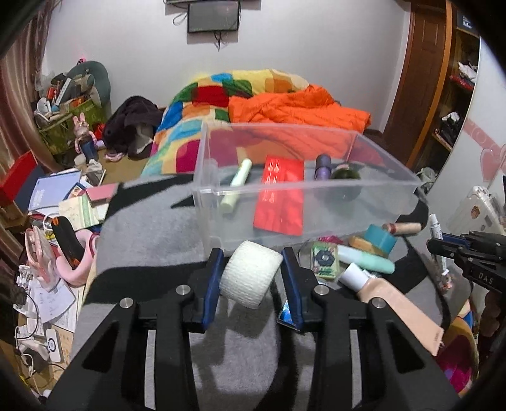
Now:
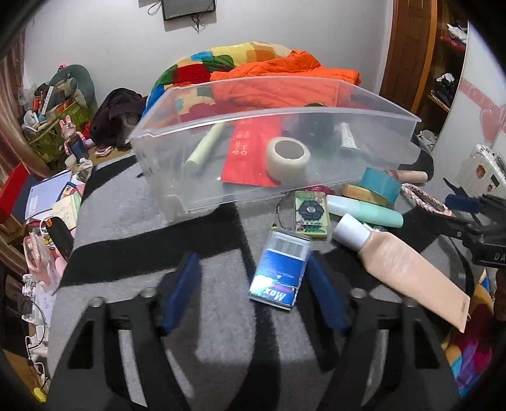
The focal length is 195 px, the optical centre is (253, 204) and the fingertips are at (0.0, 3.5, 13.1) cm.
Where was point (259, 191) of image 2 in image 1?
[283, 237]
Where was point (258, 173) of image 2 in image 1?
[283, 221]
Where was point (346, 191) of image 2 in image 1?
[353, 243]
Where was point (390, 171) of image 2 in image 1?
[389, 225]
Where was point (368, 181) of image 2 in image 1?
[370, 235]
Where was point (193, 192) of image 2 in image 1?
[228, 232]
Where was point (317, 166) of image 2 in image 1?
[331, 218]
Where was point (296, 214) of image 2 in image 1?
[313, 260]
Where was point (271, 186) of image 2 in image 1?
[294, 234]
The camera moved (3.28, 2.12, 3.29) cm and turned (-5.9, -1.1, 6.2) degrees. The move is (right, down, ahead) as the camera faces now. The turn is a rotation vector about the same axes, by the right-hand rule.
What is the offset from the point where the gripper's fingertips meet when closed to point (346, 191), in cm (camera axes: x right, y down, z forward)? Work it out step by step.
Match in image 1: (353, 243)
Lens distortion: too large to triangulate
Estimated depth ~ 15.0 cm
Right of the camera ~ 7.9 cm
Down from the camera ~ -1.0 cm
From the fingertips = (right, down, depth) - fingertips = (7.9, -1.0, 15.0) - (0.0, 3.5, 13.1) = (7.9, -4.5, 1.9) cm
Between the fingers? no
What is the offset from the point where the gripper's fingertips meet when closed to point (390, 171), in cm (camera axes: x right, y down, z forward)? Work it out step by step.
Match in image 1: (389, 225)
Lens distortion: too large to triangulate
Estimated depth ~ 16.7 cm
Right of the camera ~ 14.5 cm
Down from the camera ~ -3.5 cm
From the fingertips = (right, down, depth) - fingertips = (14.5, -3.5, 16.7) - (0.0, 3.5, 13.1) = (14.5, -7.0, 3.6) cm
Between the fingers? no
